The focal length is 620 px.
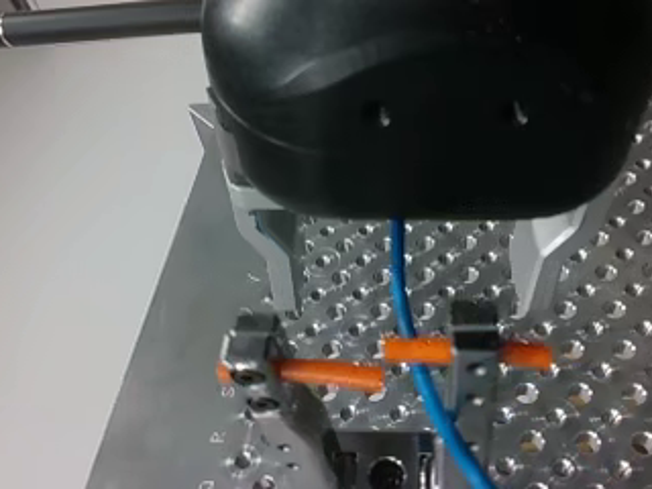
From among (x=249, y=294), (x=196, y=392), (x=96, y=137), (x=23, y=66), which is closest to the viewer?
(x=196, y=392)

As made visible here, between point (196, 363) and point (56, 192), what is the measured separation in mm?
1390

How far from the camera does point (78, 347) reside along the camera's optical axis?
1205mm

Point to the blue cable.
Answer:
(400, 284)

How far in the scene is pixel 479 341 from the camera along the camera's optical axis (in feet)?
0.233

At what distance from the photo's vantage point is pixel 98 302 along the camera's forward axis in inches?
50.31

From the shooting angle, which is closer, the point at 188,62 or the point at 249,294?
the point at 249,294

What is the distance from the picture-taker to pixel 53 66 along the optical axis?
74.60 inches

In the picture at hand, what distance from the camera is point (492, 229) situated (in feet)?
0.985

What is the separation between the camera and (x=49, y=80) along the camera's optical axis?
1.848 metres

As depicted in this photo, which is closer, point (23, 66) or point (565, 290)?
point (565, 290)

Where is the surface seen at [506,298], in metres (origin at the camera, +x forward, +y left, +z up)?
(0.272, -0.080, -0.024)

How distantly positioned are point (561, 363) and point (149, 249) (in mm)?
1211

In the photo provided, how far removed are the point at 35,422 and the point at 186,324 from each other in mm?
956

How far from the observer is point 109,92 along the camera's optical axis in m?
1.761

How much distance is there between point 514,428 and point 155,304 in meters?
0.175

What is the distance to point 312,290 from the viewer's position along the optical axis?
0.965 feet

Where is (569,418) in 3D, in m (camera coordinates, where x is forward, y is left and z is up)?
(0.231, -0.093, -0.066)
